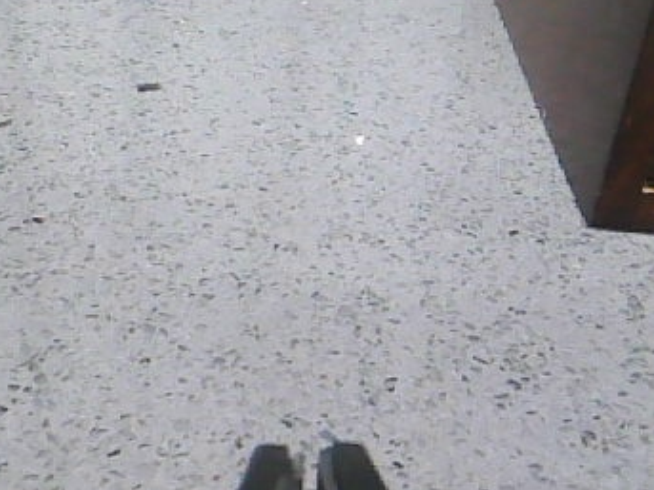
1. Camera distance of the point at 540,439? Report lengths in centimeters. Roughly is fine.
about 20 cm
2. closer one? the point at 44,105 / the point at 130,407
the point at 130,407
3. Range to the point at 347,319? Report lengths in centimeters. Roughly is fine.
about 22 cm
4. How far away does the point at 441,328 sit from the point where this was shot? Report lengths in centimeters. Roughly is fine.
about 22 cm
5. How far off is the point at 347,319 from the point at 44,105? Report lengths in centimeters. Roughly is fine.
about 14 cm
